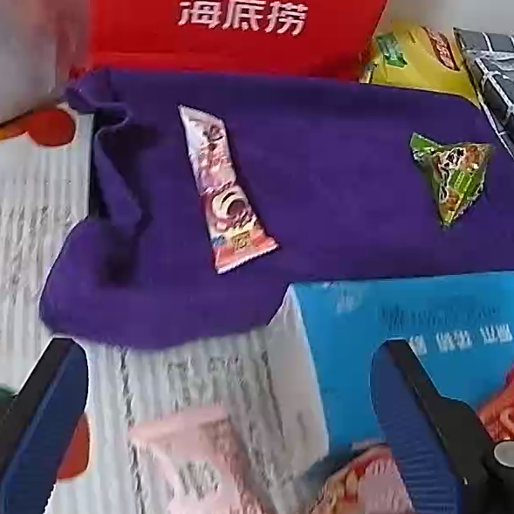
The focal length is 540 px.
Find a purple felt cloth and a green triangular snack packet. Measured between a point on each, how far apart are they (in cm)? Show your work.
Purple felt cloth: pixel (326, 216), depth ~ 37.1 cm
Green triangular snack packet: pixel (448, 168), depth ~ 37.4 cm
Offset across the image ~ 10.1 cm
Depth offset = 37.4 - 37.1 = 0.3 cm
Straight-line distance = sqrt(offset across the image**2 + depth offset**2) = sqrt(10.1**2 + 0.3**2) = 10.1 cm
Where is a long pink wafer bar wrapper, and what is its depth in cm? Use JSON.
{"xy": [226, 190], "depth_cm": 33.7}
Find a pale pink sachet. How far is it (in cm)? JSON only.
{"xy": [209, 478], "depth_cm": 22.3}
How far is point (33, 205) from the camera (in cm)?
34.0
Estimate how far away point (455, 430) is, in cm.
7.9
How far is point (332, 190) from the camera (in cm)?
39.0
